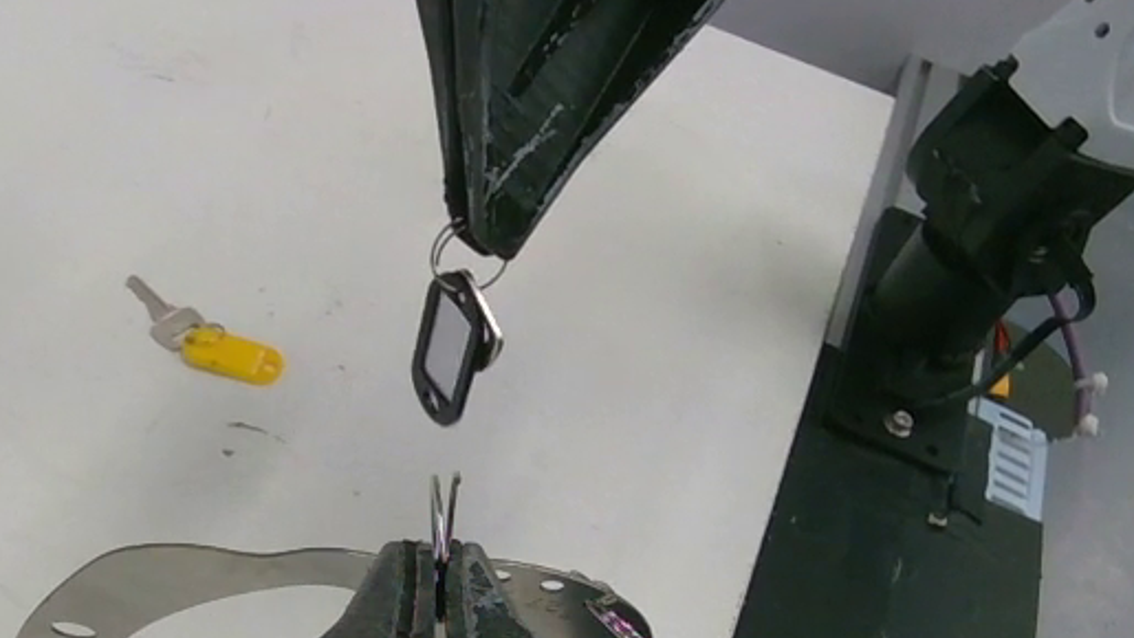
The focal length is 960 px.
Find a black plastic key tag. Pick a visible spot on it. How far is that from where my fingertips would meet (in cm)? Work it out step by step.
Where the fingertips would meet: at (441, 567), depth: about 14.9 cm
Black plastic key tag: at (456, 344), depth: about 22.9 cm
Forward = object depth - fingertip depth = 22.9 - 14.9 = 8.0 cm
Right of the fingertips: about 0.3 cm
Down from the fingertips: about -4.3 cm
Total distance = sqrt(forward^2 + right^2 + down^2) = sqrt(8.0^2 + 0.3^2 + (-4.3)^2) = 9.1 cm
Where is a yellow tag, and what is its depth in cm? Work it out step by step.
Pixel: (216, 350)
Edge pixels: (185, 340), (279, 372)
Size in pixels = sqrt((279 - 185)^2 + (372 - 340)^2) = 99 px
Actual size: about 4.7 cm
Depth = focal length * actual size / size in pixels = 960 * 4.7 / 99 = 45.6 cm
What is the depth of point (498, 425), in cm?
45.5
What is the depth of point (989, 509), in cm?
47.3
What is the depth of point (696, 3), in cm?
20.7
